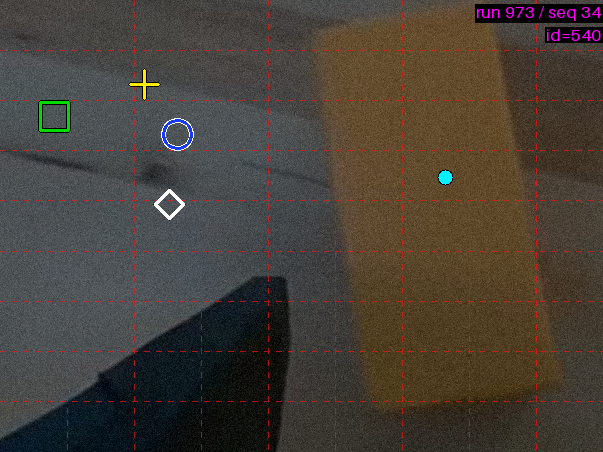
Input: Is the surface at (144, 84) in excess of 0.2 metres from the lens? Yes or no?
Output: No.
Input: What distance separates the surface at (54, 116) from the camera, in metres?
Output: 0.173 metres.
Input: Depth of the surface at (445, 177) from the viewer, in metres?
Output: 0.124 metres.
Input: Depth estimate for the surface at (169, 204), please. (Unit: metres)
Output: 0.167 metres.
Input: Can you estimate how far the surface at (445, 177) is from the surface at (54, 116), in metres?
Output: 0.089 metres.
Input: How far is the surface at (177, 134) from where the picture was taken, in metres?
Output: 0.167 metres.
